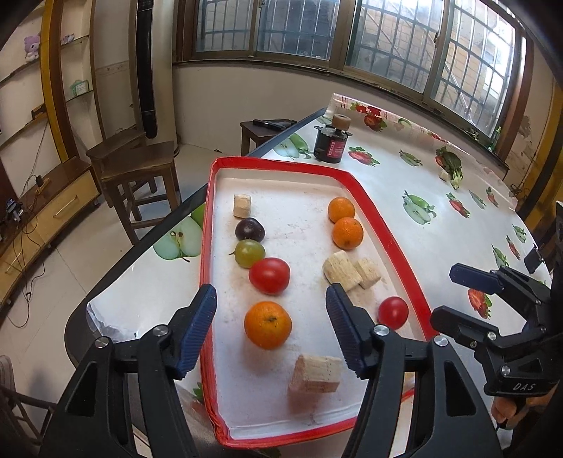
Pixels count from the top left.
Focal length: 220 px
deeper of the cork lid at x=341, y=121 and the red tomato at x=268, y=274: The cork lid
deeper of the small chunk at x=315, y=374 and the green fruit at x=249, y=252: The green fruit
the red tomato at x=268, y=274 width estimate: 3.2 centimetres
